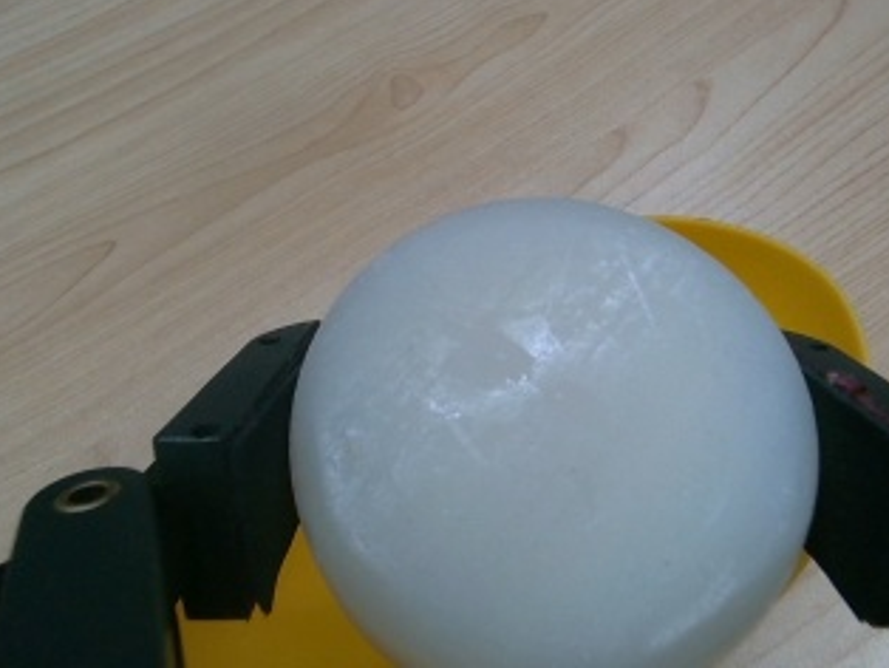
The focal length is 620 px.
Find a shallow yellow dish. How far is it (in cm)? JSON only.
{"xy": [304, 635], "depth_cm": 13.8}
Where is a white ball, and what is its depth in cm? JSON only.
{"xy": [553, 448], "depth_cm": 6.7}
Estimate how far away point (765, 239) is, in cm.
11.2
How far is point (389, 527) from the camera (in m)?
0.066
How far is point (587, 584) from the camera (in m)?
0.062
